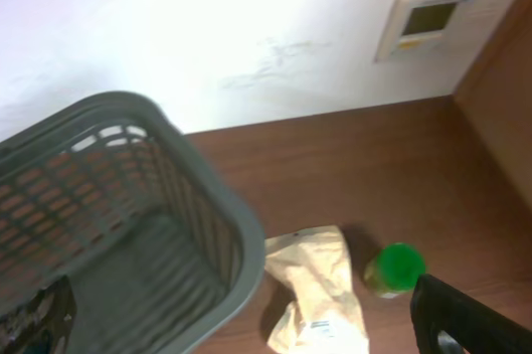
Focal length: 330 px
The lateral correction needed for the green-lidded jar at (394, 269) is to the right.
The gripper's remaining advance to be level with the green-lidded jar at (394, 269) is 29.6 centimetres.
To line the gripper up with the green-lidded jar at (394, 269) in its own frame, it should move 21.2 centimetres to the right and 24.9 centimetres down.
